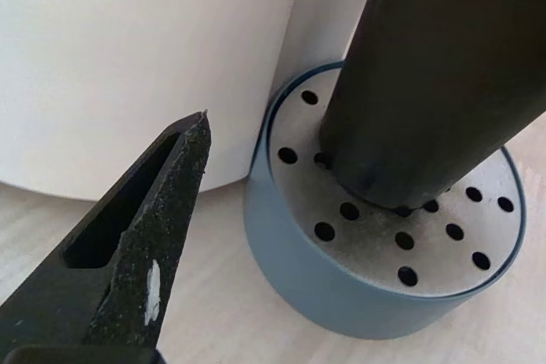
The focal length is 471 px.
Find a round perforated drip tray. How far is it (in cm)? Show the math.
Location: (342, 292)
Endpoints: (254, 154), (497, 281)
Apparent span = √((497 - 254)² + (281 - 154)²) = 274 px
Real span ≈ 10.6 cm
Distance from the camera = focal length · real span / apparent span = 471 · 10.6 / 274 = 18.2 cm
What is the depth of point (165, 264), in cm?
9.1
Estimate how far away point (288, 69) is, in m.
0.196
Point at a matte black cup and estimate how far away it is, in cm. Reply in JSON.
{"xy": [477, 41], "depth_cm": 11.3}
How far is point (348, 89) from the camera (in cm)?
16.1
